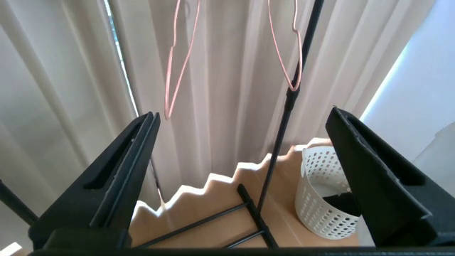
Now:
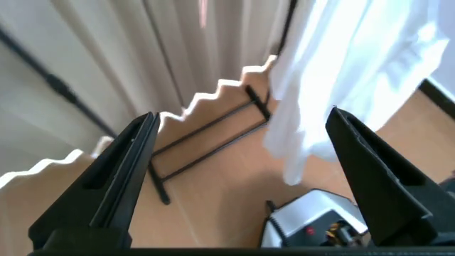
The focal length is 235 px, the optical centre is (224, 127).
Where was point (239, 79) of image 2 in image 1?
[231, 175]
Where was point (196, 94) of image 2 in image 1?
[181, 186]
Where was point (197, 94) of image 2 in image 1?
[183, 186]
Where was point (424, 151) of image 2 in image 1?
out of view
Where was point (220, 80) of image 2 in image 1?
[210, 174]
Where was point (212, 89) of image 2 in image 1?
[200, 184]
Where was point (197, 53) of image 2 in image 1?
[186, 144]
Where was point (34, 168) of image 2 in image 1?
out of view
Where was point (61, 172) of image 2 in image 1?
out of view
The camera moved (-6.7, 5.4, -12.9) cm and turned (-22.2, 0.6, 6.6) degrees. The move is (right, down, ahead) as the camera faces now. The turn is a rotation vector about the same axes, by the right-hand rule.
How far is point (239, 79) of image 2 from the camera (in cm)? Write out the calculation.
In image 1: (231, 175)
Lens distortion: small
With the camera's turn undone = (231, 175) rotated by (22.2, -0.6, -6.6) degrees = (229, 82)
Shift in x = 229 - 239 = -10 px
Pixels from centre = 229 - 224 = 5 px
Depth = (focal length · move right - pixels from centre · move ahead) / shift = (235 · (-6.7) - 5 · (-12.9)) / (-10) = (-1574.5 - (-64.5)) / (-10) = -1510 / (-10) = 151.0 cm
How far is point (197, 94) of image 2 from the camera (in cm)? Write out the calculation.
In image 1: (183, 186)
Lens distortion: small
With the camera's turn undone = (183, 186) rotated by (22.2, -0.6, -6.6) degrees = (183, 98)
Shift in x = 183 - 197 = -14 px
Pixels from centre = 183 - 224 = -41 px
Depth = (focal length · move right - pixels from centre · move ahead) / shift = (235 · (-6.7) - (-41) · (-12.9)) / (-14) = (-1574.5 - 528.9) / (-14) = -2103.4 / (-14) = 150.2 cm
